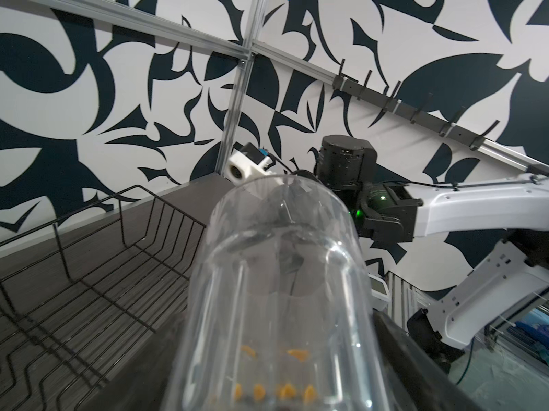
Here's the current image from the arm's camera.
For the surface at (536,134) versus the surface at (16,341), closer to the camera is the surface at (16,341).
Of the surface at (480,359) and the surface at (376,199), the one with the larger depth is the surface at (480,359).
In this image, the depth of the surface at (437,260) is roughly 71.4 centimeters.
